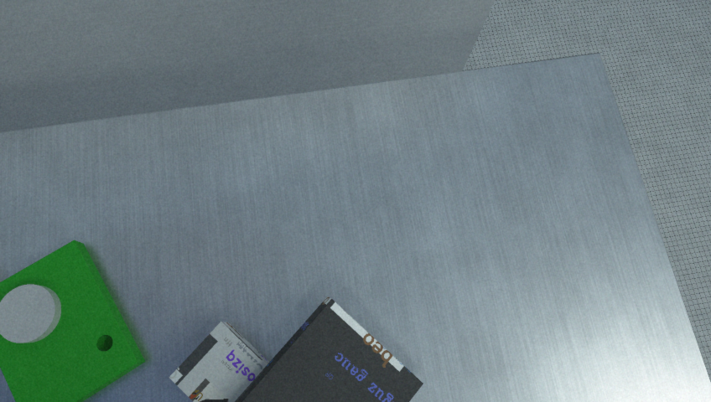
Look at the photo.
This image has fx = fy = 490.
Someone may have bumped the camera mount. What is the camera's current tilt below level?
74 degrees.
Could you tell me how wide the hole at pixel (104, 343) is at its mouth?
1 cm.
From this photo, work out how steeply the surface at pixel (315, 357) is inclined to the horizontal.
16 degrees.
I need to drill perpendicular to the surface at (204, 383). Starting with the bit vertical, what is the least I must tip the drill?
0 degrees.
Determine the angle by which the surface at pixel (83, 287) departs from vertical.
90 degrees.
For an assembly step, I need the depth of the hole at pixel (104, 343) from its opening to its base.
1 cm.
